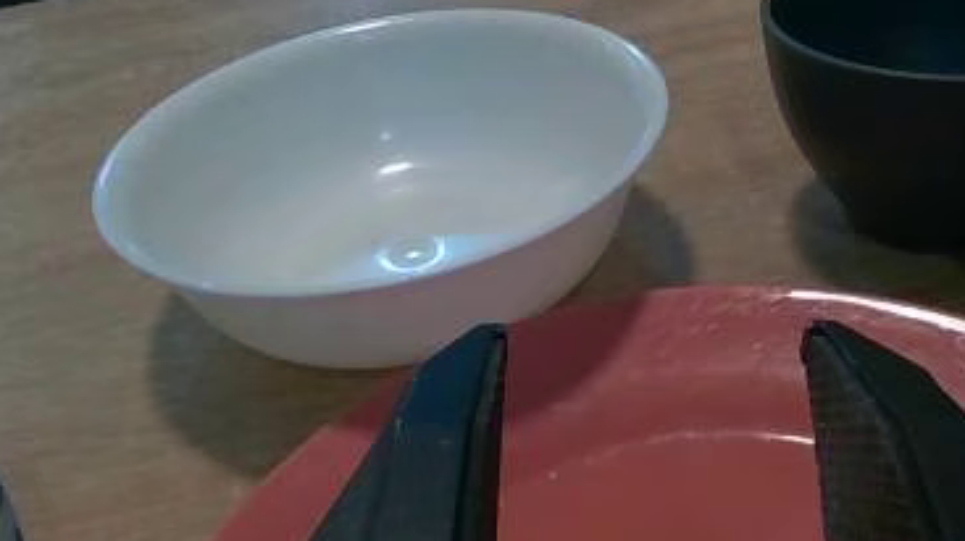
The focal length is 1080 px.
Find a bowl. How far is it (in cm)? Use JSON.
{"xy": [382, 185], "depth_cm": 34.5}
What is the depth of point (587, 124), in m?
0.32
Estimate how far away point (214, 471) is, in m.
0.26
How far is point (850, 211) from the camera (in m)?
0.31
